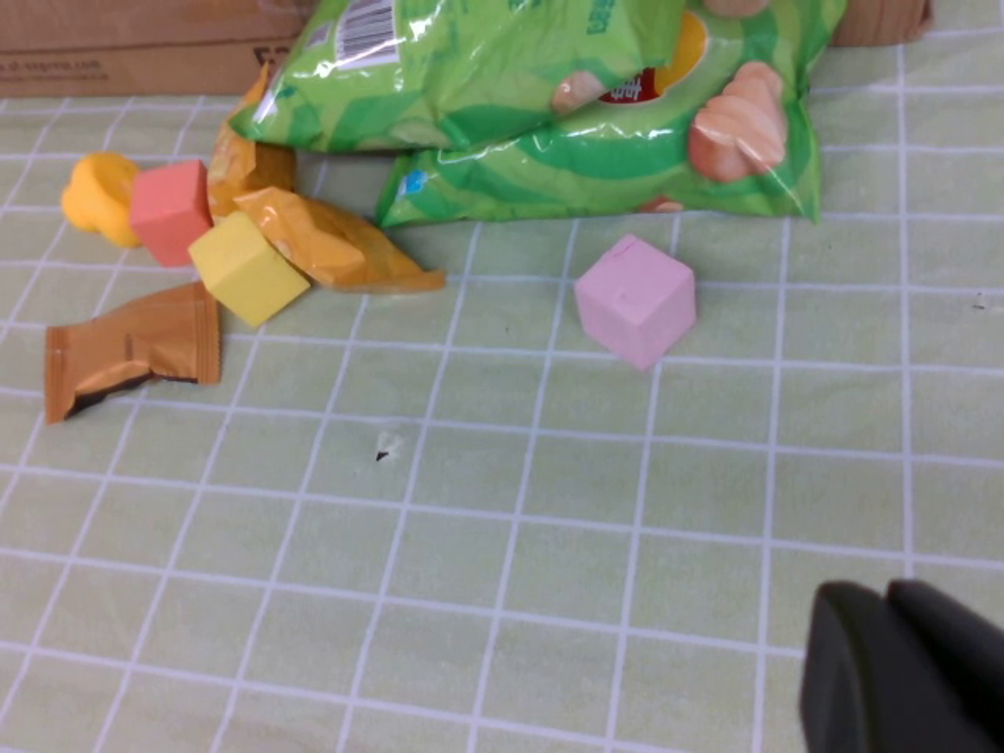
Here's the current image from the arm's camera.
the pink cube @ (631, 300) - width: 48 millimeters.
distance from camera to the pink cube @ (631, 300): 379 millimeters.
